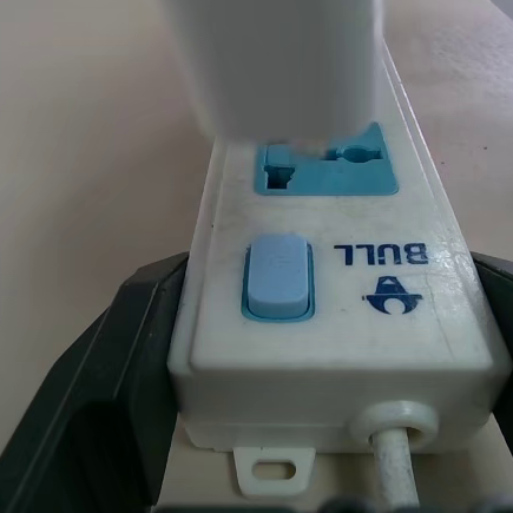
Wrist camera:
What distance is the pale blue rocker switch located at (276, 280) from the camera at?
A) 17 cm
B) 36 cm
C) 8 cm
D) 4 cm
C)
